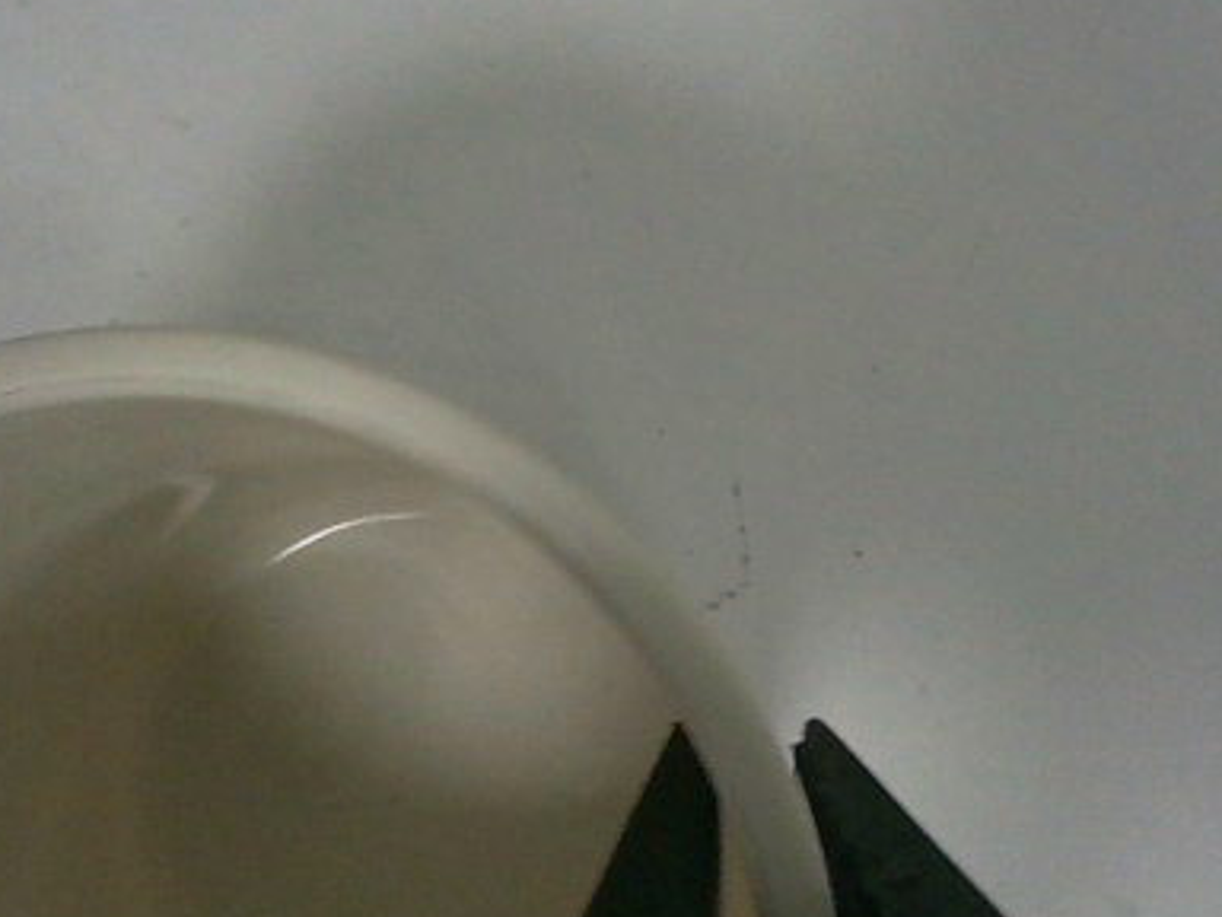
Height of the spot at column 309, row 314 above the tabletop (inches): 0
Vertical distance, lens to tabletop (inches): 7
